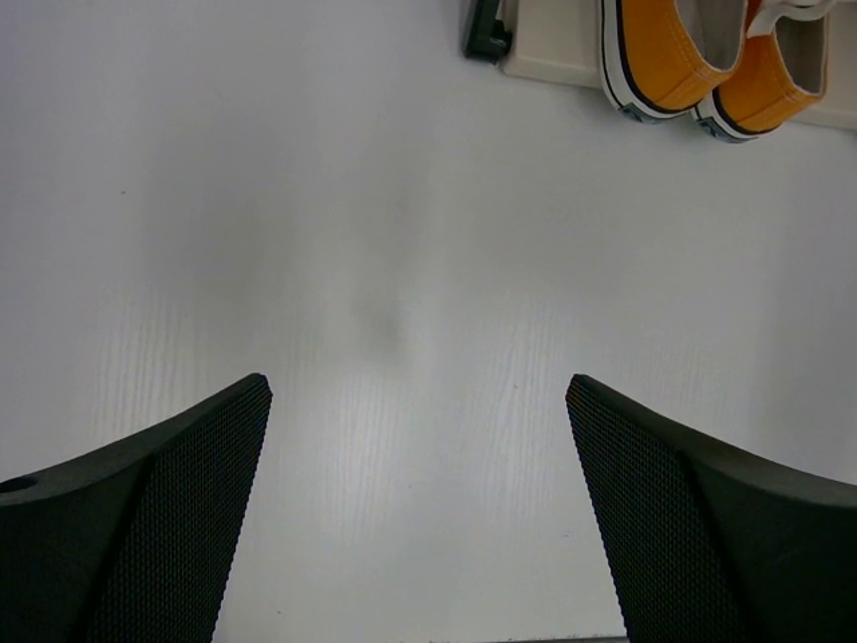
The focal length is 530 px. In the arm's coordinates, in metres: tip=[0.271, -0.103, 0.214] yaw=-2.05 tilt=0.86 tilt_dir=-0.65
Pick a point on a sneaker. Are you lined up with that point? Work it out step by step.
Sneaker: pixel (667, 50)
Where the gripper would land if it went straight down: (359, 343)
Gap right in the picture ≈ 0.165 m
Gap up in the picture ≈ 0.167 m
Picture right, in the arm's axes = (cos(yaw), sin(yaw)) = (cos(-2.05), sin(-2.05)) = (-0.461, -0.887)
Picture up, in the arm's axes = (-sin(yaw), cos(yaw)) = (0.887, -0.461)
Move = gap right * picture right + gap up * picture up = 0.165 * (-0.461, -0.887) + 0.167 * (0.887, -0.461) = (0.072, -0.223) m
Goal = tip + move = (0.271, -0.103) + (0.072, -0.223) = (0.343, -0.326) m
Length of the move = sqrt(0.072^2 + (-0.223)^2) = 0.234 m
Lined up (within 0.02 m)? 0.234 >= 0.02, so no
